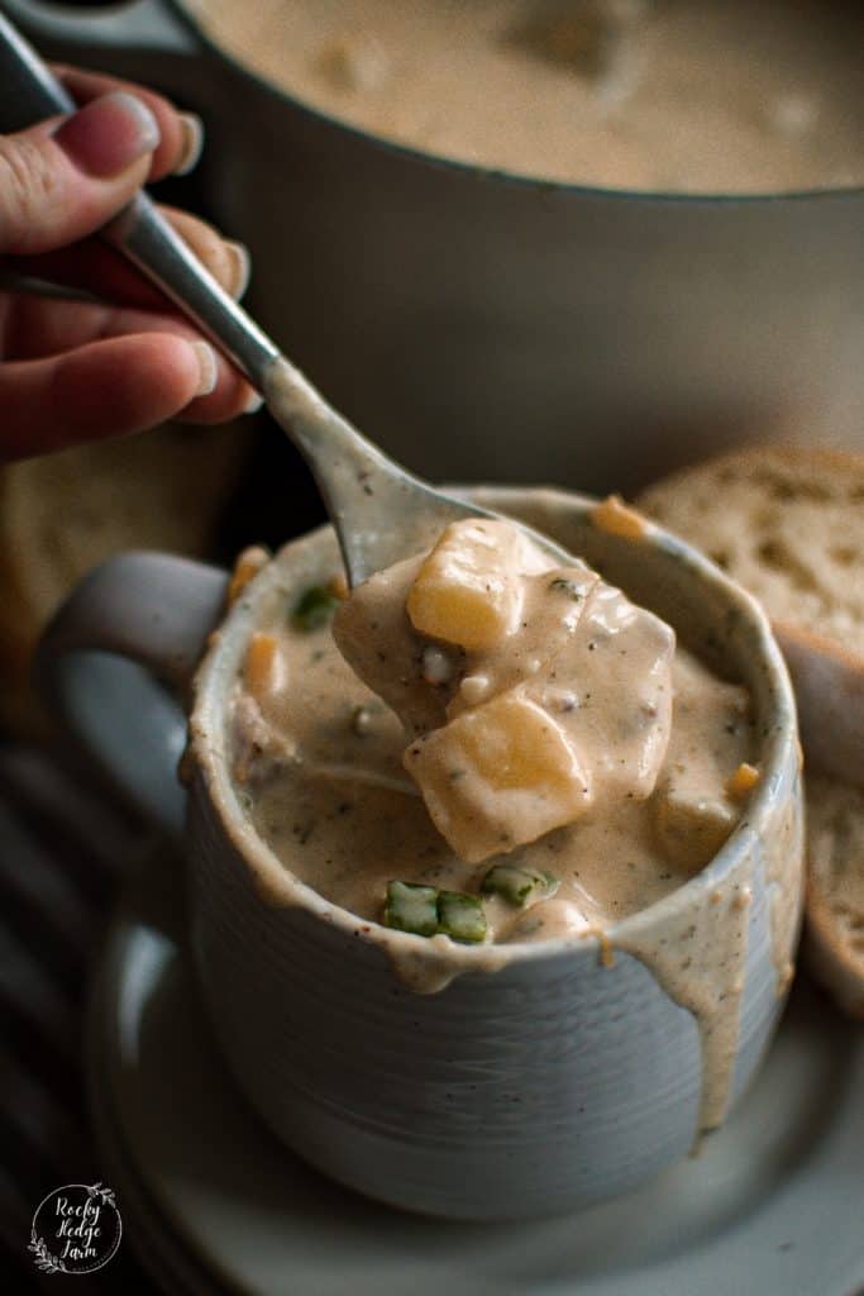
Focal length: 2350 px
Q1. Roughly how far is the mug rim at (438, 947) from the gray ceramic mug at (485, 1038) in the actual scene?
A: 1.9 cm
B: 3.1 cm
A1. A: 1.9 cm

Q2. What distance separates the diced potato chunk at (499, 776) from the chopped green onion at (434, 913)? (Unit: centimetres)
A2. 2.2 cm

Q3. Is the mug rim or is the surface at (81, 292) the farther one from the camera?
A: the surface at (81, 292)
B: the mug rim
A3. A: the surface at (81, 292)

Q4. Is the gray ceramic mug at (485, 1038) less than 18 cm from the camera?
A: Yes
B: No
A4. B: No

